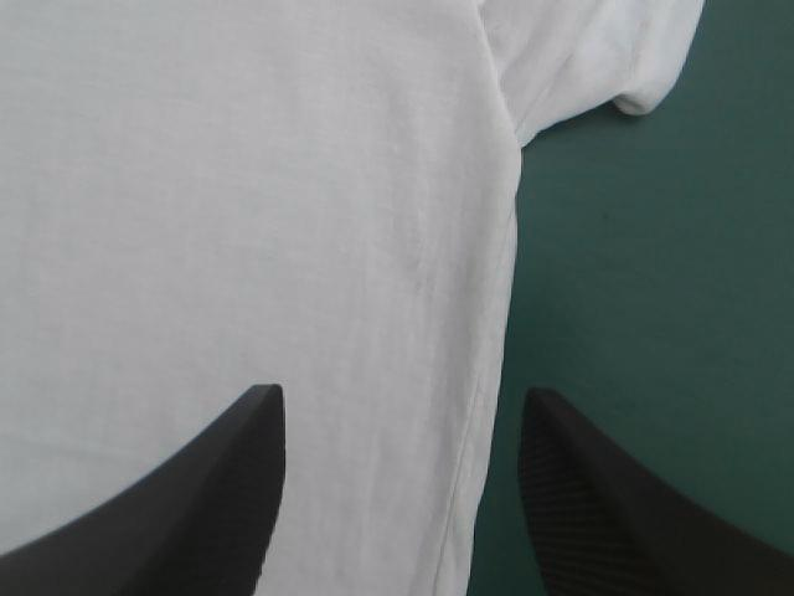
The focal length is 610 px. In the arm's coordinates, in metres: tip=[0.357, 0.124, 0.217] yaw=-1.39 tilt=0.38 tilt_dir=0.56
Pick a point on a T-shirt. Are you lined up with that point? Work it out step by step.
T-shirt: pixel (257, 191)
Where the gripper would land: (442, 346)
Offset right in the picture ≈ -0.084 m
Offset up in the picture ≈ 0.064 m
Picture right, in the arm's axes = (cos(yaw), sin(yaw)) = (cos(-1.39), sin(-1.39)) = (0.180, -0.984)
Picture up, in the arm's axes = (-sin(yaw), cos(yaw)) = (0.984, 0.180)
Move = offset right × picture right + offset up × picture up = -0.084 × (0.180, -0.984) + 0.064 × (0.984, 0.180) = (0.048, 0.094) m
Target = tip + move = (0.357, 0.124) + (0.048, 0.094) = (0.405, 0.218) m
Length of the move = √(0.048² + 0.094²) = 0.106 m
Lined up (within 0.02 m)? 0.106 ≥ 0.02, so no
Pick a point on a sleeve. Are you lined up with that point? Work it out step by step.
Sleeve: pixel (568, 56)
Where the gripper would land: (442, 346)
Offset right in the picture ≈ 0.048 m
Offset up in the picture ≈ 0.120 m
Picture right, in the arm's axes = (cos(yaw), sin(yaw)) = (cos(-1.39), sin(-1.39)) = (0.180, -0.984)
Picture up, in the arm's axes = (-sin(yaw), cos(yaw)) = (0.984, 0.180)
Move = offset right × picture right + offset up × picture up = 0.048 × (0.180, -0.984) + 0.120 × (0.984, 0.180) = (0.127, -0.026) m
Target = tip + move = (0.357, 0.124) + (0.127, -0.026) = (0.484, 0.098) m
Length of the move = √(0.127² + (-0.026)²) = 0.130 m
Lined up (within 0.02 m)? 0.130 ≥ 0.02, so no
